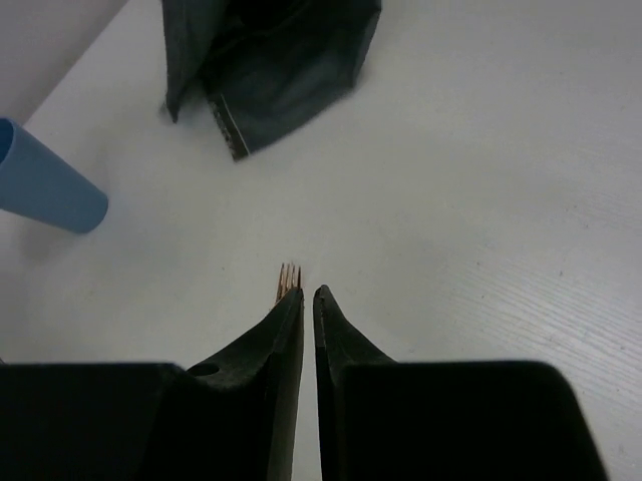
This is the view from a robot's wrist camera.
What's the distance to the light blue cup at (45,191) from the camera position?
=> It's roughly 15.8 inches from the lens.
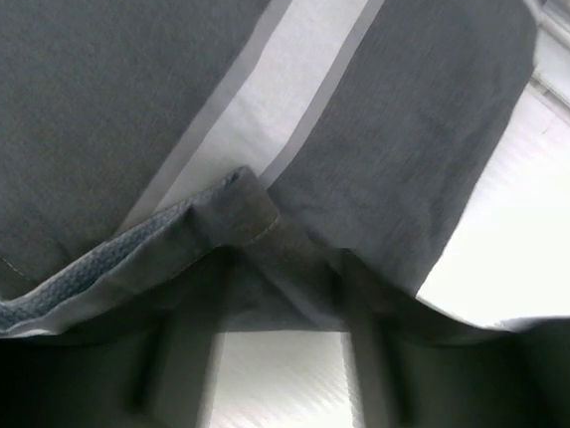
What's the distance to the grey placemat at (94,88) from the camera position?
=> It's roughly 6.0 inches from the lens.
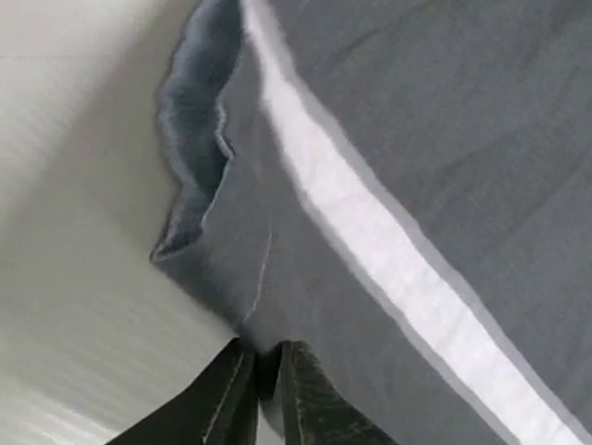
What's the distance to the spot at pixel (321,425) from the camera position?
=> It's roughly 3.5 inches from the lens.
